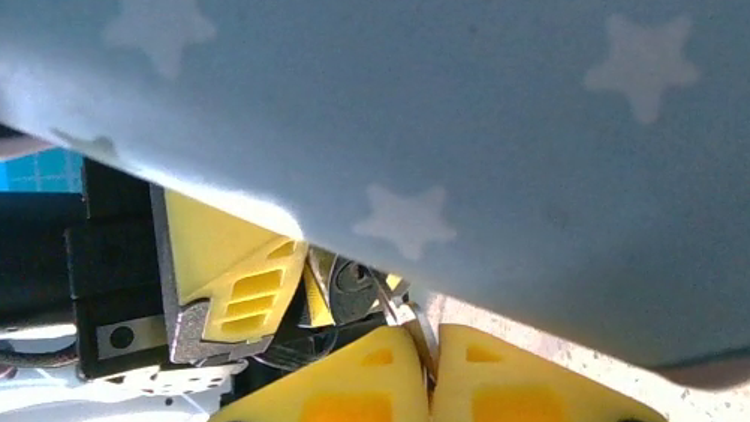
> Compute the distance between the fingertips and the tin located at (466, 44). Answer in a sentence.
From the end effector fingertips to the tin located at (466, 44) it is 0.063 m.
